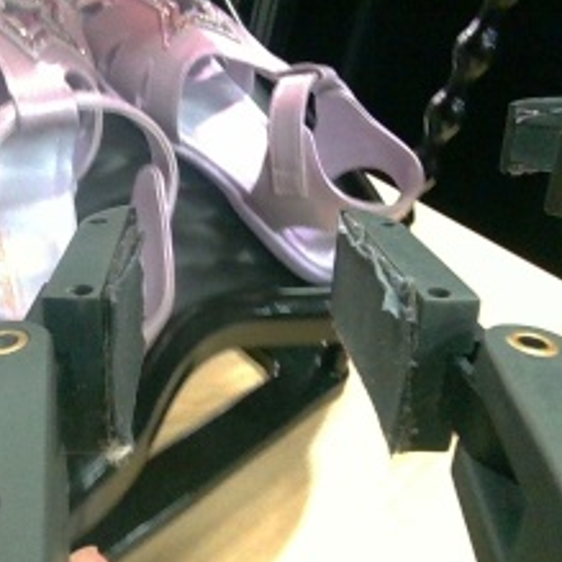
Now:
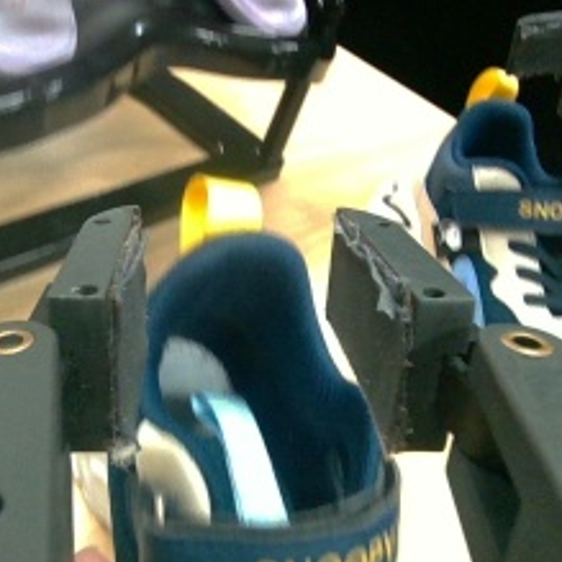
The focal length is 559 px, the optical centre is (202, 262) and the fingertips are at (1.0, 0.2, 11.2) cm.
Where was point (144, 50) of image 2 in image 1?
[201, 341]
